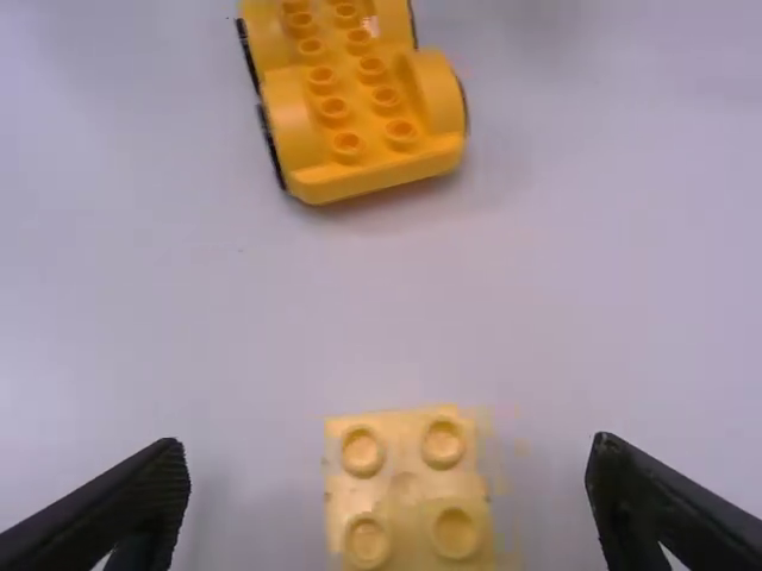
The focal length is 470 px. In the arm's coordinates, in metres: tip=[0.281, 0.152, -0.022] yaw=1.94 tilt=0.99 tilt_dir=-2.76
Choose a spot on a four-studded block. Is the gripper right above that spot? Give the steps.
Four-studded block: at (406, 487)
Going straight down, the gripper lands at: (385, 462)
Offset right in the picture ≈ 0.004 m
Offset up in the picture ≈ -0.005 m
Picture right, in the arm's axes = (cos(yaw), sin(yaw)) = (cos(1.94), sin(1.94)) = (-0.361, 0.933)
Picture up, in the arm's axes = (-sin(yaw), cos(yaw)) = (-0.933, -0.361)
Move = offset right · picture right + offset up · picture up = 0.004 · (-0.361, 0.933) + (-0.005) · (-0.933, -0.361) = (0.003, 0.006) m
Goal = tip + move = (0.281, 0.152) + (0.003, 0.006) = (0.284, 0.158) m
Distance to move = √(0.003² + 0.006²) = 0.007 m
Lined up (within 0.02 m)? 0.007 < 0.02, so yes
